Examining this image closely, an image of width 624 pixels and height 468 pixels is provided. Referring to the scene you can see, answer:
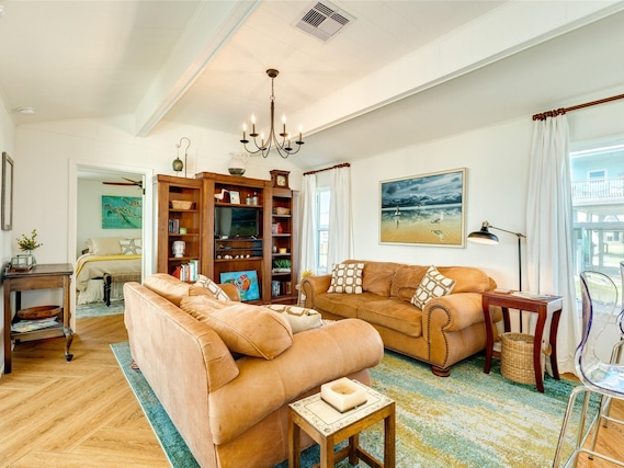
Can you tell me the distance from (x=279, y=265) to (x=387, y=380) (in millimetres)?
3031

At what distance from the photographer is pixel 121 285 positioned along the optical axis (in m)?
5.77

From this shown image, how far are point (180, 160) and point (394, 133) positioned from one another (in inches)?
113

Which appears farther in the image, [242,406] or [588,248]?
[588,248]

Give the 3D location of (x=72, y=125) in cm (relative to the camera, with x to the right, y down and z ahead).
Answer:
(-280, -127, 388)

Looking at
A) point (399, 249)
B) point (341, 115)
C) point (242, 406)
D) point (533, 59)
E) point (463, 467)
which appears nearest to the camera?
point (242, 406)

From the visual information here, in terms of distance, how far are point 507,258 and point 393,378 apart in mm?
1731

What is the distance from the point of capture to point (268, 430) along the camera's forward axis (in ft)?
5.17

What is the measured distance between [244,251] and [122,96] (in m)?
2.50

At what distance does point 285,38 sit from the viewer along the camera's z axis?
2.51 meters

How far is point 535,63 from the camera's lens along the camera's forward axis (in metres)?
2.48

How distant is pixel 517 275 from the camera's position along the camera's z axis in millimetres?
3177

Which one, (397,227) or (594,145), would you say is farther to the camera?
(397,227)

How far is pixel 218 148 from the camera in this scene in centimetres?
490

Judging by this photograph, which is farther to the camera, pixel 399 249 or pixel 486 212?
pixel 399 249

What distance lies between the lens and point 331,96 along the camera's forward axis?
3542 mm

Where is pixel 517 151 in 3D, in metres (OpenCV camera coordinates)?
(2.05, -0.82, 3.18)

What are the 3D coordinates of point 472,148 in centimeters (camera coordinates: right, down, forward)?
(177, -94, 352)

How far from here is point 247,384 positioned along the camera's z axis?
4.68 ft

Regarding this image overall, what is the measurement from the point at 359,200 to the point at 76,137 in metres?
3.68

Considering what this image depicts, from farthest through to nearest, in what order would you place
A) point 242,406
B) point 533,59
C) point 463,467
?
1. point 533,59
2. point 463,467
3. point 242,406

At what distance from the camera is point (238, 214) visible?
487 centimetres

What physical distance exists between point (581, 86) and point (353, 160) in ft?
9.18
